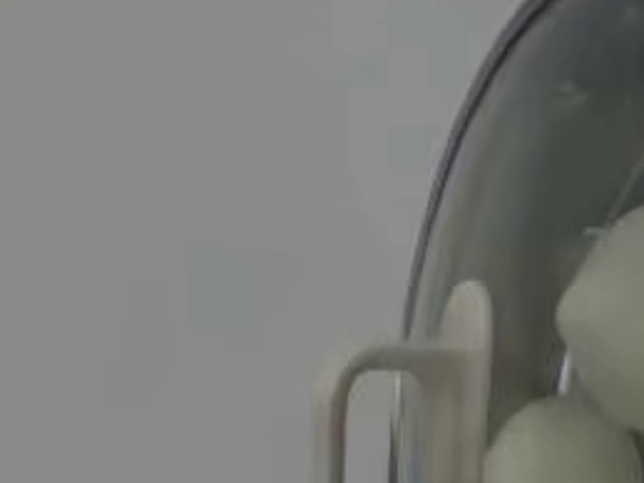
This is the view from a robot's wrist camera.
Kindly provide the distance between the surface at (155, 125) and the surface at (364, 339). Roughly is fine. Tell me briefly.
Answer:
Close to 19 centimetres.
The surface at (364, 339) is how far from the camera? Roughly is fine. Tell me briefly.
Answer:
The camera is 54 centimetres from the surface at (364, 339).
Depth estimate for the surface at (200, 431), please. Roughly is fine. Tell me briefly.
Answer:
51 centimetres.
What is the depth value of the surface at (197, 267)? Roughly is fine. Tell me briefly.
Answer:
Roughly 53 centimetres from the viewpoint.
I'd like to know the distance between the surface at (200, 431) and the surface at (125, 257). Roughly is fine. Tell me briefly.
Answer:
Looks like 12 centimetres.
